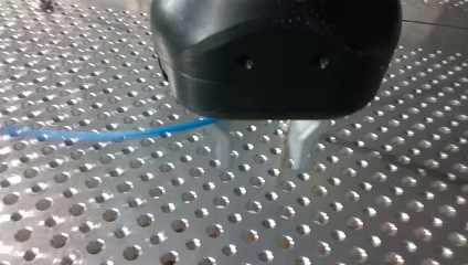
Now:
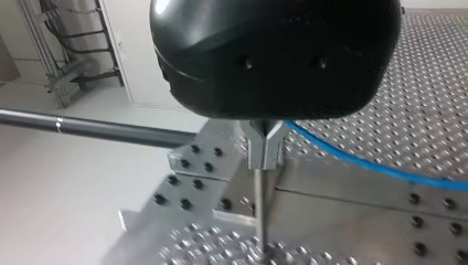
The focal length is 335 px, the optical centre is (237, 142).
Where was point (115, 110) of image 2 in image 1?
out of view
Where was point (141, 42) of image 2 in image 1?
out of view
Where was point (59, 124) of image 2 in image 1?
out of view
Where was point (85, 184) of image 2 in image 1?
out of view
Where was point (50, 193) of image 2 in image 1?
out of view
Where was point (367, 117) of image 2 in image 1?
out of view
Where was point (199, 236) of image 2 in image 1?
out of view
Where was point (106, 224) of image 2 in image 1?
out of view
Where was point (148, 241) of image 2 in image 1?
out of view
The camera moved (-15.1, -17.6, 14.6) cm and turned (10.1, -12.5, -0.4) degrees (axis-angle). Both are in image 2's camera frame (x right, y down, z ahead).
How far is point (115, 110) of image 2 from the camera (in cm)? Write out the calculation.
Same point in image 1: out of view, so can't triangulate
Depth ≈ 191.2 cm
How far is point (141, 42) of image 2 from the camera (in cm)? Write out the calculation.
Same point in image 1: out of view, so can't triangulate
Depth ≈ 168.0 cm
